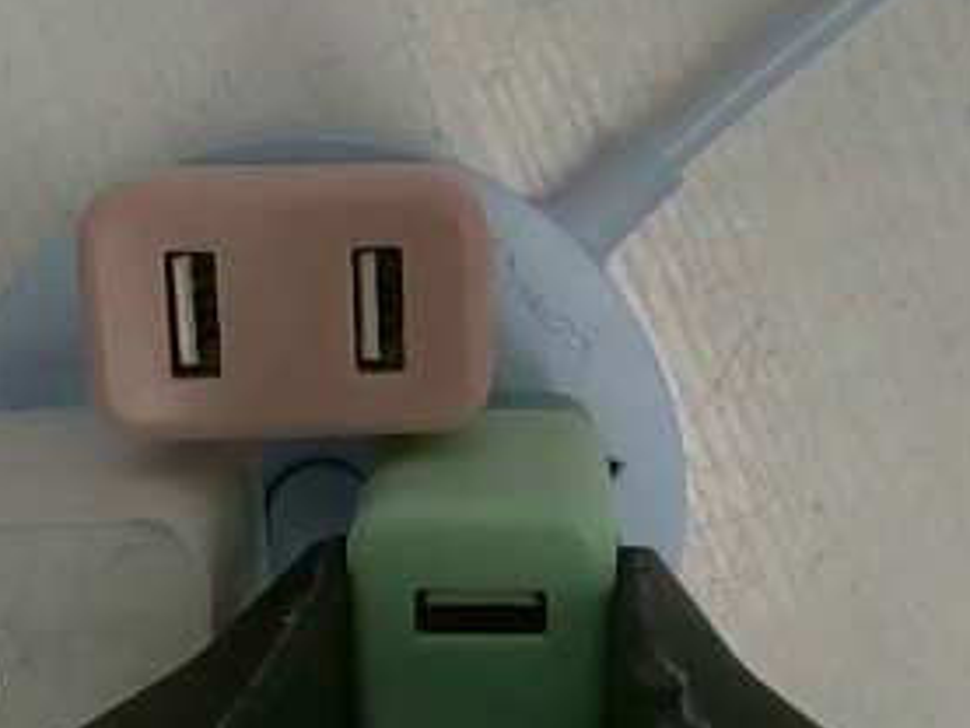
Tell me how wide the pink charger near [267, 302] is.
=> It measures about 2.6 centimeters.
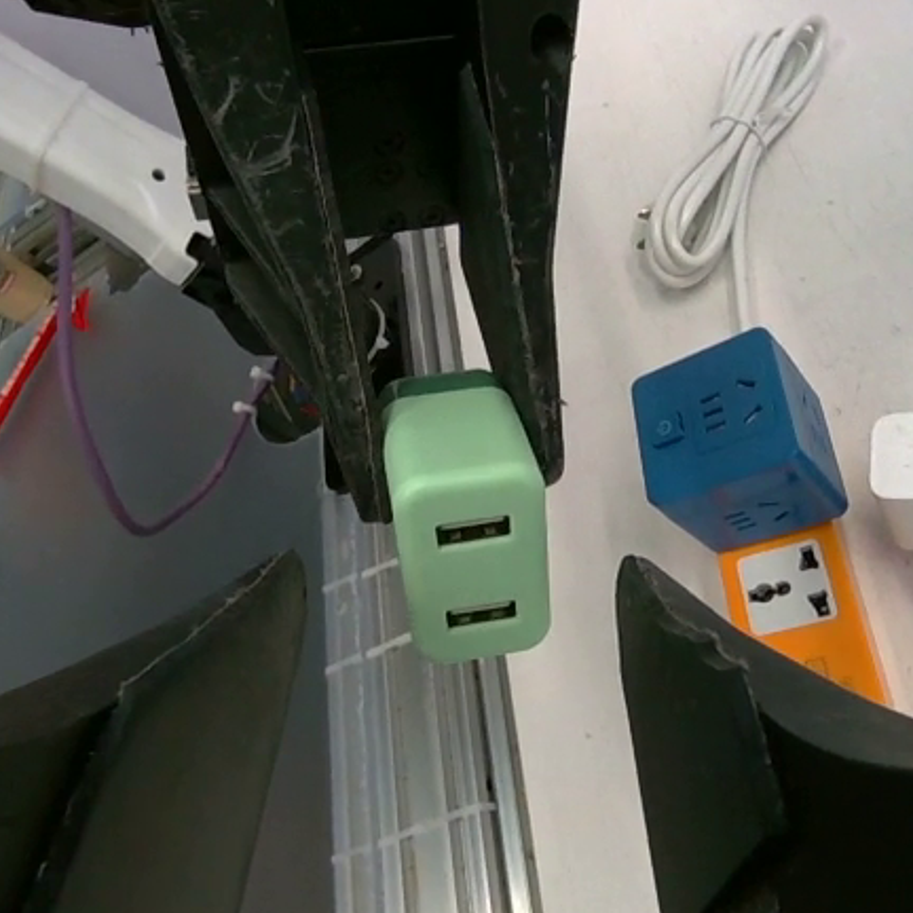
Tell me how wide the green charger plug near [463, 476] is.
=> It measures about 2.5 centimeters.
